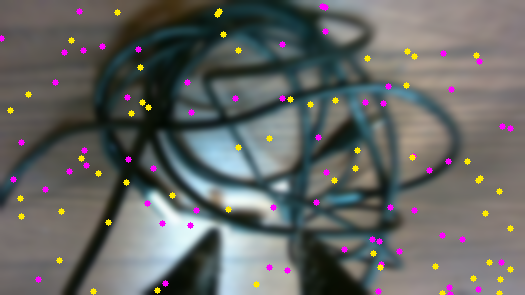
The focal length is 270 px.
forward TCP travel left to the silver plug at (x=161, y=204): 64 mm
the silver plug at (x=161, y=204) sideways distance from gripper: 64 mm to the left
